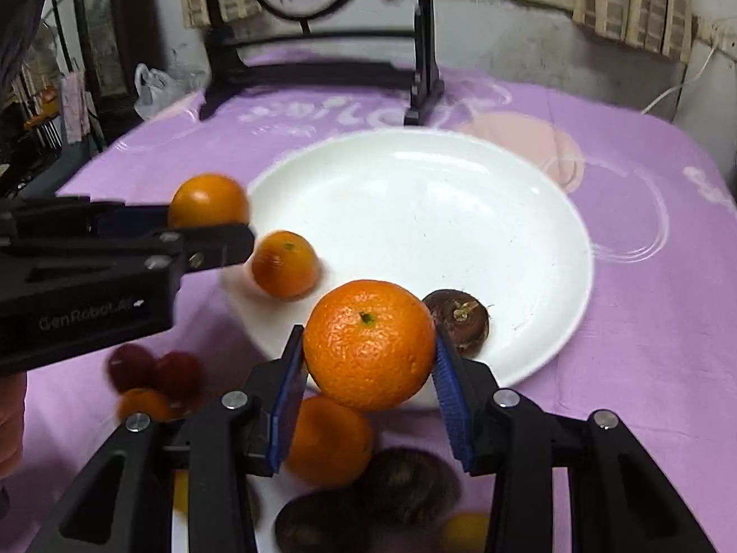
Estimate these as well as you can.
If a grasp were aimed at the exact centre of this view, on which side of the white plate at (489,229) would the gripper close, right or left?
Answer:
left
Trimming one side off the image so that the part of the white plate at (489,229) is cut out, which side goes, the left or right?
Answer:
right
